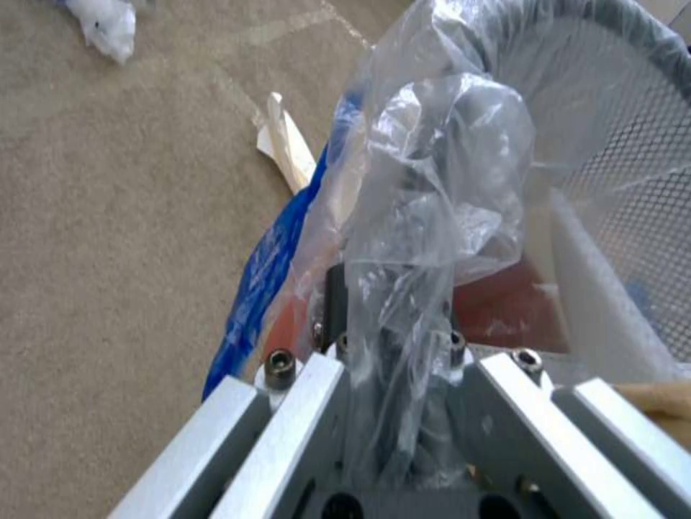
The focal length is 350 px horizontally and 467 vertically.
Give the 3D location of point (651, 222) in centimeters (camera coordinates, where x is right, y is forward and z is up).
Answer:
(16.1, 18.4, 1.4)

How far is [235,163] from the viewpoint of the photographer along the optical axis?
0.580m

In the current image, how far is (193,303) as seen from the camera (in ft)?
1.418

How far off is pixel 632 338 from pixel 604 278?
2.8 cm

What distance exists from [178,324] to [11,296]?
15.2 centimetres

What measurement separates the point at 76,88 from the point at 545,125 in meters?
0.595

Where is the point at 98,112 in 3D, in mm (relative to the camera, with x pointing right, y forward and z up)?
(-351, 492, 155)

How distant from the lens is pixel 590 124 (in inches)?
6.25

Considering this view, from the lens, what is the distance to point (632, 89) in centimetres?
14.5

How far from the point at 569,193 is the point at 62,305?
0.454 metres

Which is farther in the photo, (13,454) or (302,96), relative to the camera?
(302,96)

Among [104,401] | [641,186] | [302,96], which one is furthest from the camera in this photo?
[302,96]

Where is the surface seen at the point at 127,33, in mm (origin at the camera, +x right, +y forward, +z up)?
(-328, 522, 253)

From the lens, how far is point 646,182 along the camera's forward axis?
17.5 centimetres

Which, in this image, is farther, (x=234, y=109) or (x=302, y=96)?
(x=302, y=96)

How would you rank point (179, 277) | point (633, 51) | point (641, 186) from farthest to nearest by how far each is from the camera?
point (179, 277), point (641, 186), point (633, 51)

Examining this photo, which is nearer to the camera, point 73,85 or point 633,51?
point 633,51

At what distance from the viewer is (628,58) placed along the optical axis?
0.446 ft

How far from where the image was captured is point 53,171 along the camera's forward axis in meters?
0.421

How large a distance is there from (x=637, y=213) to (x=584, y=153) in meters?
0.044

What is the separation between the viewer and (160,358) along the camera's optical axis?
1.255 ft

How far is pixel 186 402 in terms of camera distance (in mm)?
374

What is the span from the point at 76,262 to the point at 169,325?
111 millimetres
